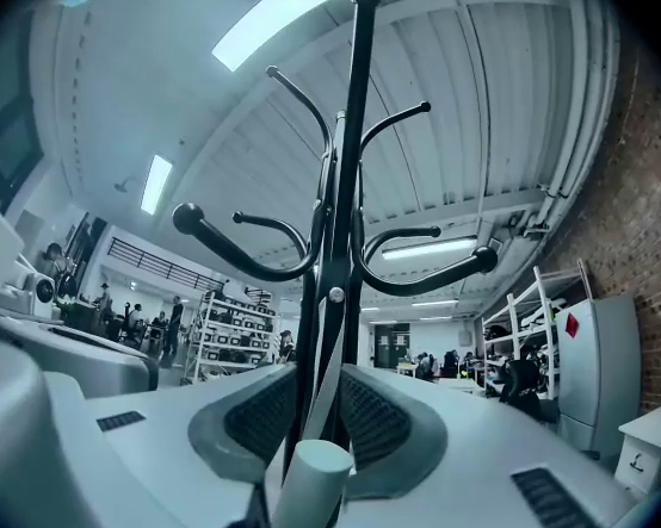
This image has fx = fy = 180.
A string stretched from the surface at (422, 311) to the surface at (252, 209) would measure four hundred eighty-one centimetres.
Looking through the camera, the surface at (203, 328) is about two hundred ninety-three centimetres away.
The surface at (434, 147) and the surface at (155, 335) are seven hundred centimetres apart.
